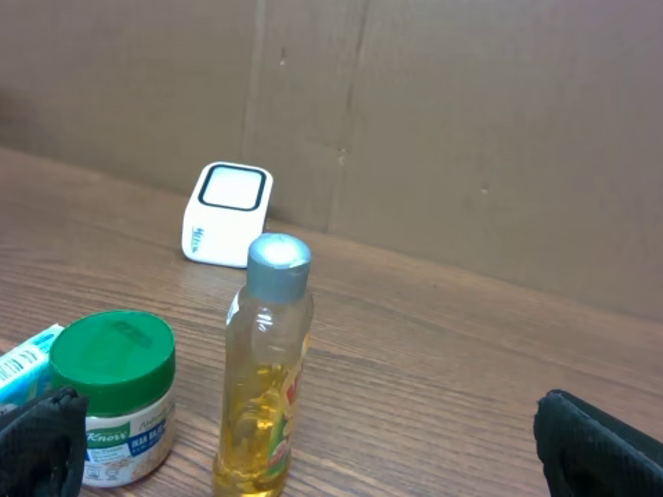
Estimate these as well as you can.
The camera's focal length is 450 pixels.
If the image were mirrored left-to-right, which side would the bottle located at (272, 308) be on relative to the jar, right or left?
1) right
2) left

2

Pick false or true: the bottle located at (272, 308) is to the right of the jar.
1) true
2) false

1

